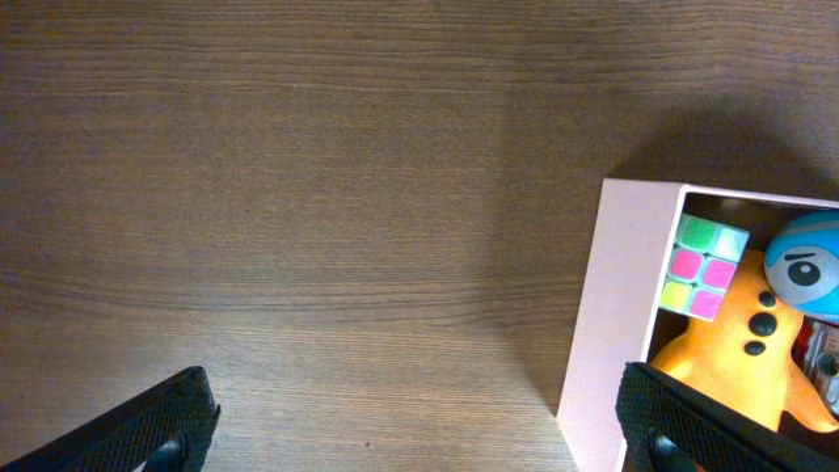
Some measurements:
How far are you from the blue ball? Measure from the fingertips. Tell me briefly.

About 24.9 centimetres from the blue ball.

